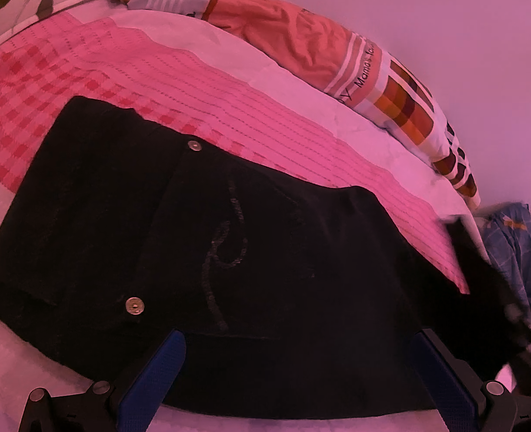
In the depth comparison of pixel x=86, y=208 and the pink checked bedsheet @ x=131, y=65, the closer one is pixel x=86, y=208.
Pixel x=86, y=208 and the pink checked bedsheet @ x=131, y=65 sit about 229mm from each other.
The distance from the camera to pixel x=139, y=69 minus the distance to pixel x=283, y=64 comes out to -175mm.
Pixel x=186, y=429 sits 103mm from the camera.
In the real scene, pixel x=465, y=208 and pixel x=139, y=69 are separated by 846mm, point to point.
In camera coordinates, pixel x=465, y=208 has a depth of 640mm.
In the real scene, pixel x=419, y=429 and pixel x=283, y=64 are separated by 566mm, point to point.
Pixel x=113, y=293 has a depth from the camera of 119mm.
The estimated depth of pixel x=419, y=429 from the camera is 167mm.
